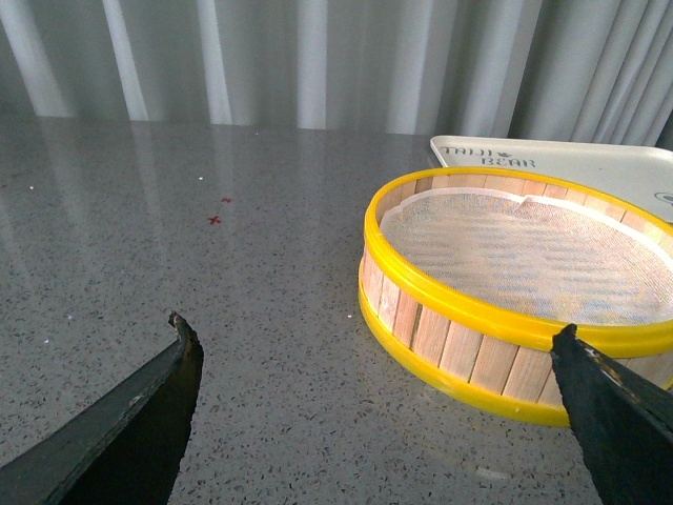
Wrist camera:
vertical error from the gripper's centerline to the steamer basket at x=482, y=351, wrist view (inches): down by 3
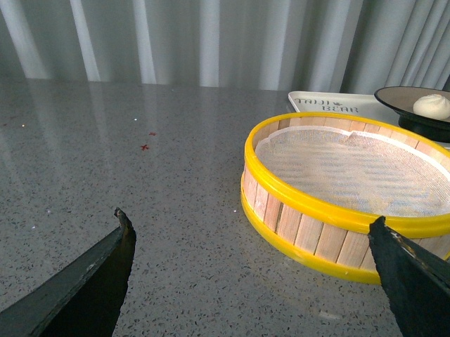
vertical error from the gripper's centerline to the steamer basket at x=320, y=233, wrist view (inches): down by 3
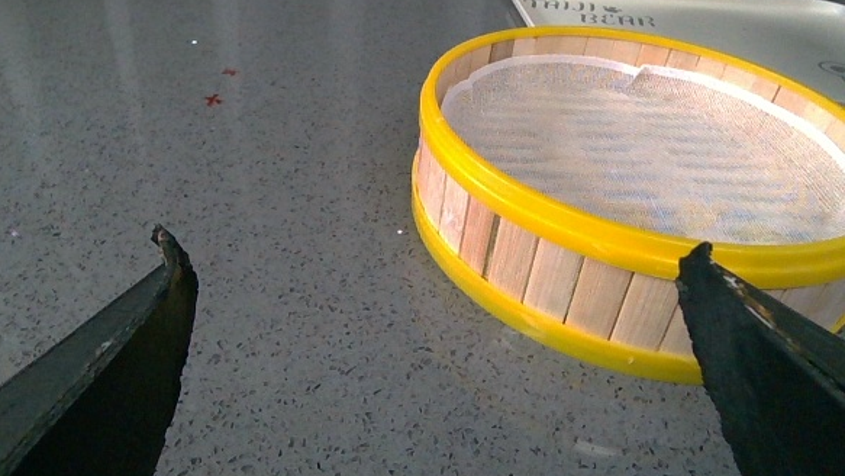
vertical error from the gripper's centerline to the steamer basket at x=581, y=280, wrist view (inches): down by 3
